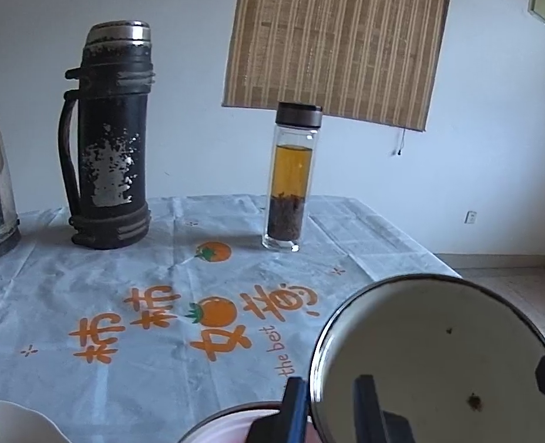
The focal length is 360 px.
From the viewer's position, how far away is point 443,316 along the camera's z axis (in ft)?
0.481

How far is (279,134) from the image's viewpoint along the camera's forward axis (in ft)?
1.661

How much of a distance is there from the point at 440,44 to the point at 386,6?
1.356ft

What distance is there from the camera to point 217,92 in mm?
1737

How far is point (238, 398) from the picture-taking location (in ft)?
0.894

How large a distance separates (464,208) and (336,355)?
254.6 cm

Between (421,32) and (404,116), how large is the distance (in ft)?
1.805

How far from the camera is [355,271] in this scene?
501 millimetres

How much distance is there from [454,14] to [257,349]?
2.329m

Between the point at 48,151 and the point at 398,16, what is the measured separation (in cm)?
199.2

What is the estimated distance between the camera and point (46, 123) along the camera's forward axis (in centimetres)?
153.6

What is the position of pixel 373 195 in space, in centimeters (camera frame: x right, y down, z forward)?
(60.1, -16.5, 211.8)

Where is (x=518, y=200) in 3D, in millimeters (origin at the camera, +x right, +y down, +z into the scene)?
(1924, -263, 2387)

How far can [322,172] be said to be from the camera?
200.5 centimetres

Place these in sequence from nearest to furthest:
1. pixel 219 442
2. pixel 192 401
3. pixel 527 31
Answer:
pixel 219 442 < pixel 192 401 < pixel 527 31

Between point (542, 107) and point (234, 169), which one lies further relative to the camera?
point (542, 107)

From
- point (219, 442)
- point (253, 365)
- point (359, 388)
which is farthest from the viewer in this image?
point (253, 365)

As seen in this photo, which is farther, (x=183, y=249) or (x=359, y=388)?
(x=183, y=249)

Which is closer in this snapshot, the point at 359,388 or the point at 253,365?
the point at 359,388

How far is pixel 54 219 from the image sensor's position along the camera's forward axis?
614mm

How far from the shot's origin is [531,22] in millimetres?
1846

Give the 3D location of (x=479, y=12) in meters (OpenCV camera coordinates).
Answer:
(1.234, -1.467, 1.788)

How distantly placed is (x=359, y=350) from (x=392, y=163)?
6.867ft
